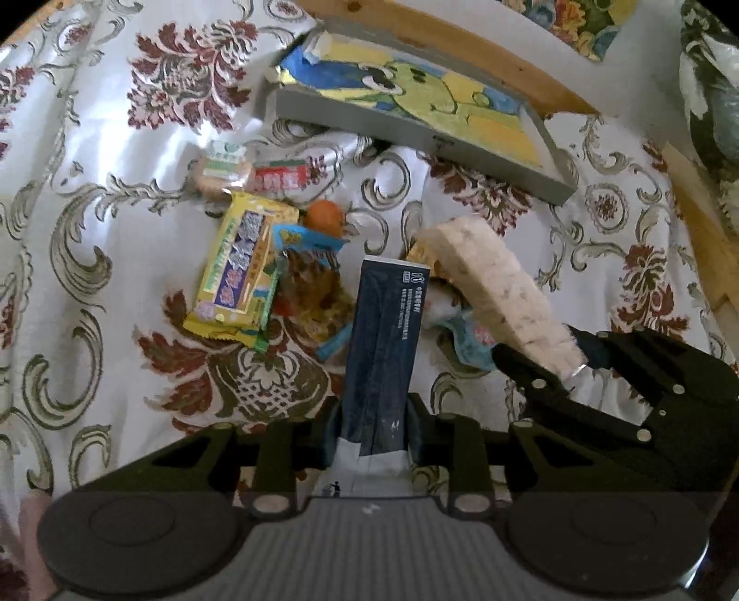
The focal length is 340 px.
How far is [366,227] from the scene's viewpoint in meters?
0.28

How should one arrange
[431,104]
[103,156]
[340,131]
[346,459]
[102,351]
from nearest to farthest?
[346,459], [102,351], [103,156], [340,131], [431,104]

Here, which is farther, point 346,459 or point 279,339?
point 279,339

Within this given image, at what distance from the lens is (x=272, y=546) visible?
47 millimetres

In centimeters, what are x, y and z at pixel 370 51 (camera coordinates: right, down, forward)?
(-0.4, -40.7, 39.9)

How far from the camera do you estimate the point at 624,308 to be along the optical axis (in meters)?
0.29

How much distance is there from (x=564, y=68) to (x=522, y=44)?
0.10 meters

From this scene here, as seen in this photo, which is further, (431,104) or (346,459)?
(431,104)

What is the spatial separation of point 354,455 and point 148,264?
0.19 metres

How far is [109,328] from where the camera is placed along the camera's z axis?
0.16m

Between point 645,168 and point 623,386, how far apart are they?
1.040ft

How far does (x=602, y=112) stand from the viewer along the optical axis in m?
0.49

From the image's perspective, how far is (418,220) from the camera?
1.005 ft

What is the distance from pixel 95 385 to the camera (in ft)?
0.48

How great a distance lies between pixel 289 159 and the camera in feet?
0.92

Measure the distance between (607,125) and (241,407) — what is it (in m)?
0.60

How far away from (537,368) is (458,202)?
0.21 metres

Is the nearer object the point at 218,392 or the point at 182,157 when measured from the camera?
the point at 218,392

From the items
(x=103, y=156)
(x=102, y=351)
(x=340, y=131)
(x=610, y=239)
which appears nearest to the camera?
(x=102, y=351)

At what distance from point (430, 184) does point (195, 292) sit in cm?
24.3

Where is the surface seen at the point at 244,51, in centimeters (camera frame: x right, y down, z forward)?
(-14.4, -30.1, 27.4)

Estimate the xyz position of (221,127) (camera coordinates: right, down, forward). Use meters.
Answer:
(-0.151, -0.193, 0.279)

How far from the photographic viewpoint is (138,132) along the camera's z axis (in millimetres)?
212
